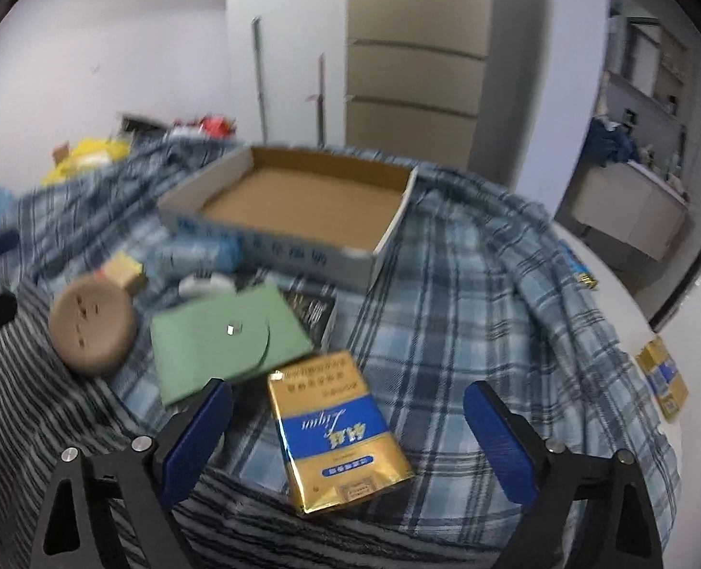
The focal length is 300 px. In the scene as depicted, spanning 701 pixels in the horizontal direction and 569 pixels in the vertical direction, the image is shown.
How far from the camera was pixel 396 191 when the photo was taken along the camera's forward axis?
0.358 metres

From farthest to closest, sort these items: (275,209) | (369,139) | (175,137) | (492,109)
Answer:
(492,109) > (369,139) > (175,137) > (275,209)

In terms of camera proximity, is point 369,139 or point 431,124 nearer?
point 431,124

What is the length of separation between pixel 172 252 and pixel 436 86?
109.0 cm

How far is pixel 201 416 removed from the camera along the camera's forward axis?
77mm

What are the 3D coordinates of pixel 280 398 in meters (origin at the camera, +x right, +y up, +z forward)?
(-0.037, -0.061, 0.146)

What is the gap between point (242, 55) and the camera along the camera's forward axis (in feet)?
4.411

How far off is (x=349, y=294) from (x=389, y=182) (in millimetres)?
187

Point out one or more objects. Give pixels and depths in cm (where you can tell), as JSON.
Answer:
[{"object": "blue plaid cloth", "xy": [467, 277], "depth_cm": 25.5}, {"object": "gold-and-blue packet", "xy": [340, 432], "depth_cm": 13.1}, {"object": "empty open cardboard box", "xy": [298, 209], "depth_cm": 32.1}, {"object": "striped grey cloth", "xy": [20, 401]}, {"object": "green pouch", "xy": [224, 340], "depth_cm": 16.3}, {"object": "dark packet", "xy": [310, 309], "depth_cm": 19.4}]

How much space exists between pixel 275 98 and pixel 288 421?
1.913 meters

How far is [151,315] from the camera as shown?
0.206 metres

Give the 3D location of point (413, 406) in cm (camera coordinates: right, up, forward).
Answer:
(4.0, -7.5, 16.9)

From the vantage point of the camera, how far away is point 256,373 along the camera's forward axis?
15.2 cm

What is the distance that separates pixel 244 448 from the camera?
144 millimetres

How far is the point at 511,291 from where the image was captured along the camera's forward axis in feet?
0.759

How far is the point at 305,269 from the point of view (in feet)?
0.797

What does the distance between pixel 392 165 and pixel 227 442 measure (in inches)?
13.05

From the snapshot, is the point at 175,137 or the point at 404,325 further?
the point at 175,137
